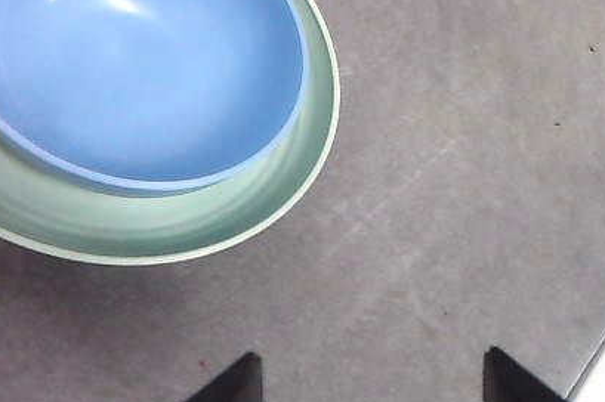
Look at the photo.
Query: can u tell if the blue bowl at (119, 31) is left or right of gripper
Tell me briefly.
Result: Hmm, left.
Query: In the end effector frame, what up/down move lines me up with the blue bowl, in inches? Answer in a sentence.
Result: Jog 1.5 in up.
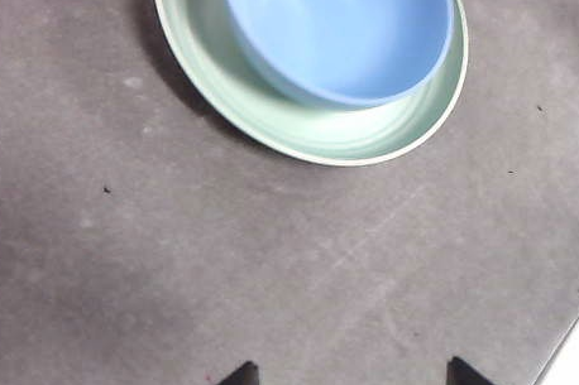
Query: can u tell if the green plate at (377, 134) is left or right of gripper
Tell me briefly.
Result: Hmm, right.
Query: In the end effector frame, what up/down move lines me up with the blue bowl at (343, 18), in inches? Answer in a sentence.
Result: Jog 3.0 in up.
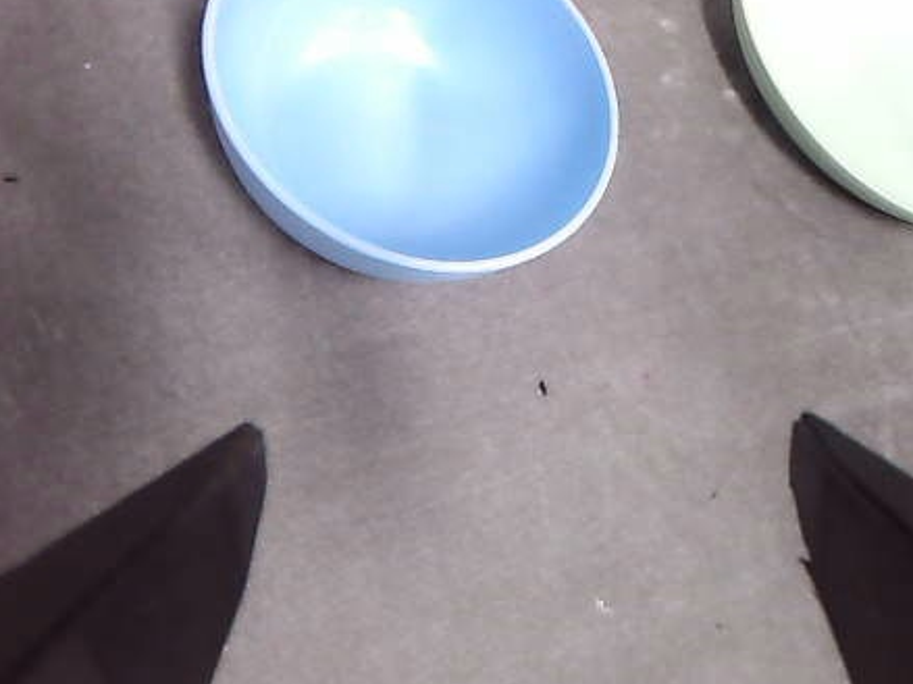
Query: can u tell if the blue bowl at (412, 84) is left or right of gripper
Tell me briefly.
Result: Hmm, left.
